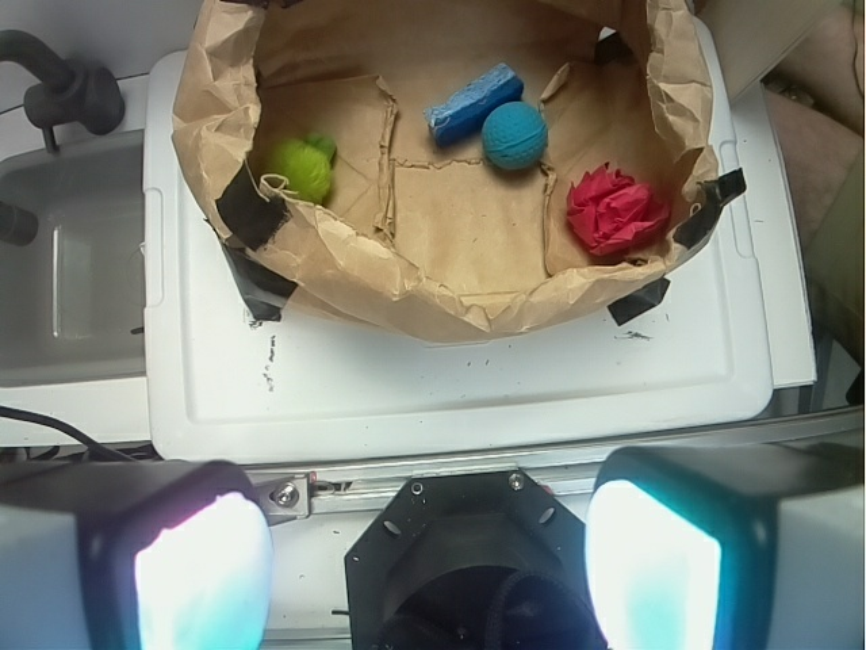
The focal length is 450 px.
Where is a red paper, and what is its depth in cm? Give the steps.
Pixel: (616, 211)
Edges: (580, 180), (646, 246)
Span in the image = √((646 − 580)² + (246 − 180)²) = 93 px
True span ≈ 5.5 cm
Depth = focal length × true span ÷ span in the image = 450 × 5.5 ÷ 93 = 26.6 cm
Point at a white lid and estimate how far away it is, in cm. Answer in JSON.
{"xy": [447, 386], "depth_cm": 28.9}
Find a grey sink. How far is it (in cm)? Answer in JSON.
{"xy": [69, 257], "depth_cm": 32.5}
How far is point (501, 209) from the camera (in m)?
0.301
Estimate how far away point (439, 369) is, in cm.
29.0
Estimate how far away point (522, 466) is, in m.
0.279
